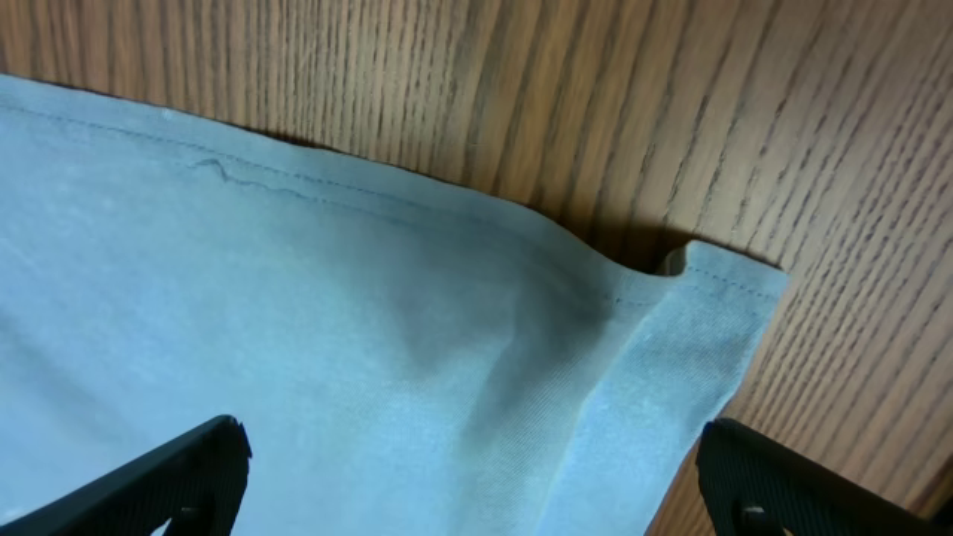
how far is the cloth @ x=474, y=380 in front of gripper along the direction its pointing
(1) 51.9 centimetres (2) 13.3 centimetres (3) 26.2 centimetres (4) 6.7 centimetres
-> (4) 6.7 centimetres
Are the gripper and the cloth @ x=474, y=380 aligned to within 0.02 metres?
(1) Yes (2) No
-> (2) No
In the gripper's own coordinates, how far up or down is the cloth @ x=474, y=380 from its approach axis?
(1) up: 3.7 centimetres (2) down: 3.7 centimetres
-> (2) down: 3.7 centimetres
